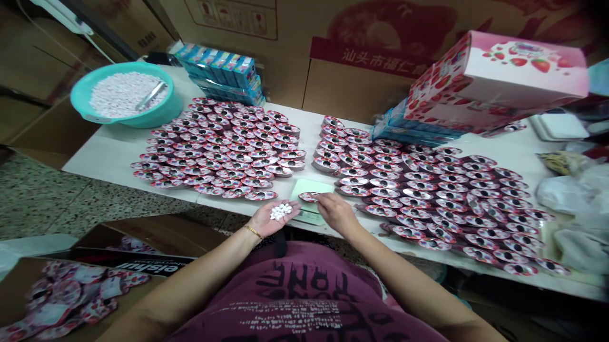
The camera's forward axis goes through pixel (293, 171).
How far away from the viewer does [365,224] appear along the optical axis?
0.496m

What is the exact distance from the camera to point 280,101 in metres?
0.598

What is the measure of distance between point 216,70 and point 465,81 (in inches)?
22.95

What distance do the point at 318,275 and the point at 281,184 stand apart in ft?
1.142

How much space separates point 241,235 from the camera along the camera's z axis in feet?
1.000

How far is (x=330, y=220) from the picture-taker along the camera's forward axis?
0.306 meters

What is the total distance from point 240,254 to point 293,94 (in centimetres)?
65.1

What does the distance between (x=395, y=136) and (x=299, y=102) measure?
382mm

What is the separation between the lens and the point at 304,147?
583 millimetres

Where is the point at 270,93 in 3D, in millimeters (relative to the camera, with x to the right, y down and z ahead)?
(-89, -394, 570)

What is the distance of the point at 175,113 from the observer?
0.582 m

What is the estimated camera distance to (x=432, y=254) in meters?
0.474

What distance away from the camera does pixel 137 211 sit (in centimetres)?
121.8

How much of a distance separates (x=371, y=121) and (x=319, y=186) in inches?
15.08

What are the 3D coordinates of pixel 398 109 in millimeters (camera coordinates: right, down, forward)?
(301, -240, 430)

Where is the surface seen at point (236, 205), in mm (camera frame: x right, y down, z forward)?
(-192, 151, 505)

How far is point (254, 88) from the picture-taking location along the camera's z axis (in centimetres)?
50.2

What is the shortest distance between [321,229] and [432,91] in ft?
1.746
